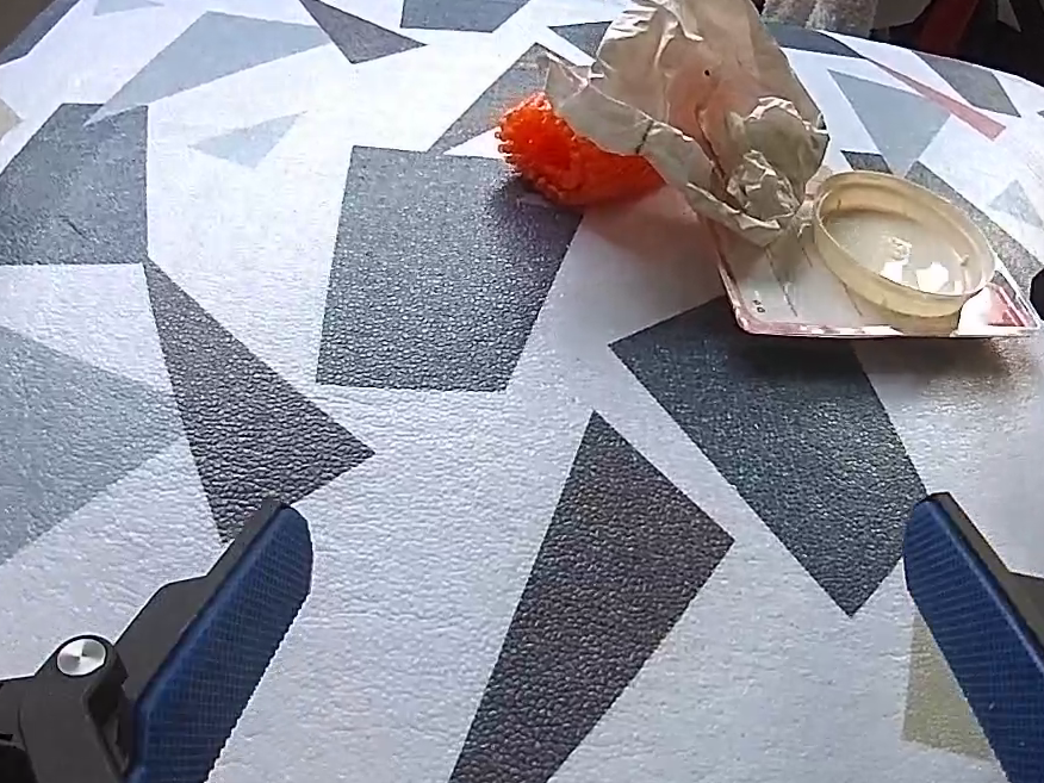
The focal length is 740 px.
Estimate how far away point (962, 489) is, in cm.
24.0
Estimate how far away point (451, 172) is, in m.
0.330
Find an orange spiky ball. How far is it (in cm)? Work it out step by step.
Pixel: (544, 147)
Edge pixels: (502, 117), (627, 198)
Size in pixels = sqrt((627 - 502)^2 + (198 - 117)^2) = 149 px
True size ≈ 6.7 cm
Depth = focal length * true size / size in pixels = 740 * 6.7 / 149 = 33.3 cm
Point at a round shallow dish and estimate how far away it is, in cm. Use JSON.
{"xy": [901, 244], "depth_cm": 32.3}
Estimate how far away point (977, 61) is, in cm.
132.0
